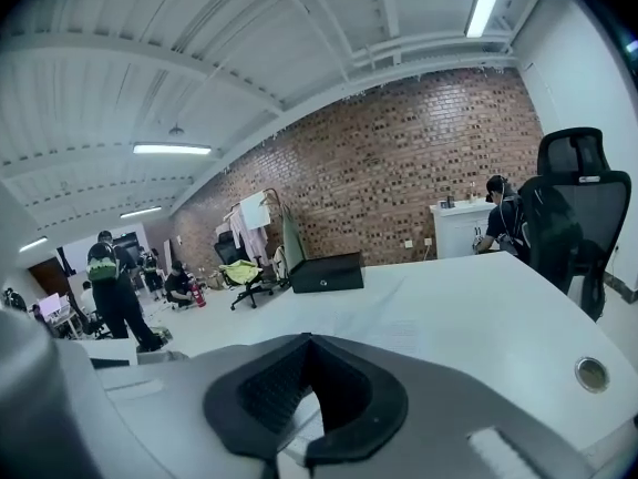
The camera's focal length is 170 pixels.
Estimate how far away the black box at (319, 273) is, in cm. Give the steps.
True size: about 23.4 cm
Edges: (289, 276), (361, 270)
Size in pixels = sqrt((361 - 289)^2 + (276 - 270)^2) = 72 px
Depth = focal length * true size / size in pixels = 170 * 23.4 / 72 = 55.2 cm
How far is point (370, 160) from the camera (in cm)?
185.9
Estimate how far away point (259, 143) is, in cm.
245.7
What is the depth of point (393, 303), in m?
0.369
